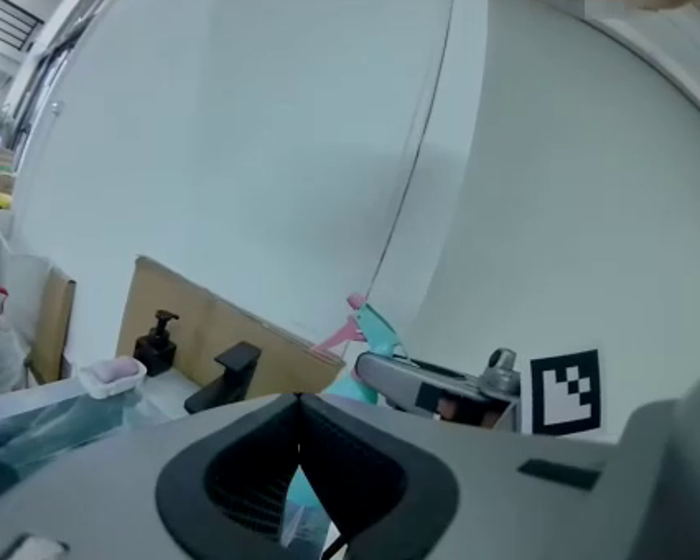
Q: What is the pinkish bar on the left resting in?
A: It is resting in a small white dish.
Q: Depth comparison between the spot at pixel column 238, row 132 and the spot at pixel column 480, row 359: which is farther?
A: spot at pixel column 480, row 359
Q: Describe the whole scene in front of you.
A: My gripper's dark fingers are at the bottom of the view, facing a counter against pale walls. A brown board leans along the back, with a black pump bottle, a black faucet-like object and a pinkish bar in a white dish near it. A teal and pink spray bottle stands in the middle, and a black-and-white square marker is on the right.
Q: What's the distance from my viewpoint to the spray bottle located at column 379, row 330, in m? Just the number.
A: 0.232
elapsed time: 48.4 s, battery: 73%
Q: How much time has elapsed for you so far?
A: 48.4 seconds
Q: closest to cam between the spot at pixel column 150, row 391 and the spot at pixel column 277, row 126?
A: spot at pixel column 150, row 391
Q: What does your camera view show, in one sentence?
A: It shows a gripper reaching over what looks like a sink area, with a pump bottle, a spray bottle and a black-and-white marker in front of pale walls.
